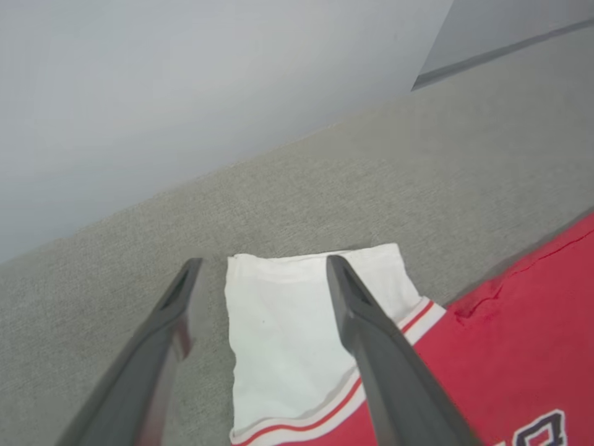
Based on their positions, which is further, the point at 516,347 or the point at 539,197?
the point at 539,197

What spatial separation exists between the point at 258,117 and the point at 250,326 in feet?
1.27

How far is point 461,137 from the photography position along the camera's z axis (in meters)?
0.34

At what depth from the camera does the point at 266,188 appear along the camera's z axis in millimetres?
286

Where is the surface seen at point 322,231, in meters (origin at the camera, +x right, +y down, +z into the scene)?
(0.021, 0.007, 0.266)

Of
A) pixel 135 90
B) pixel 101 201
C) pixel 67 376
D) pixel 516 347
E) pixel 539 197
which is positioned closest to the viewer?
pixel 67 376

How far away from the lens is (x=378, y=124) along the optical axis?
34.0cm

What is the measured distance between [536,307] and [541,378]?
2.15 inches

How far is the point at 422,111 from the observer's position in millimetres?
356

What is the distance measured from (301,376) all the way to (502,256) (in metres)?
0.20

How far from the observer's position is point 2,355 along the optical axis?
0.20 m

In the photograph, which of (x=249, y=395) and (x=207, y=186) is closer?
(x=249, y=395)

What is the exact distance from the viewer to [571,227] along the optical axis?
0.29 meters

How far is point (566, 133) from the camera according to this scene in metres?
0.36

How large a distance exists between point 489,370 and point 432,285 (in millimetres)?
71

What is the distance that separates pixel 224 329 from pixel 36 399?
0.462ft

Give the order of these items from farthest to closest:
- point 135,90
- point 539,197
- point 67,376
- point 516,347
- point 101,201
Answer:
point 101,201 → point 135,90 → point 539,197 → point 516,347 → point 67,376

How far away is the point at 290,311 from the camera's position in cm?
22.6

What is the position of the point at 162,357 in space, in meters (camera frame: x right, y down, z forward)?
(-0.031, 0.031, 0.067)

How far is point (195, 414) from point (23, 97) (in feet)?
1.19

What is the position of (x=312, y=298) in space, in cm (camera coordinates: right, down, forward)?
(1.1, 5.8, 23.0)

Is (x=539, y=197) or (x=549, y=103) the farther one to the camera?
(x=549, y=103)

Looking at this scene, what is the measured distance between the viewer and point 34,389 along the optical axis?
0.625ft
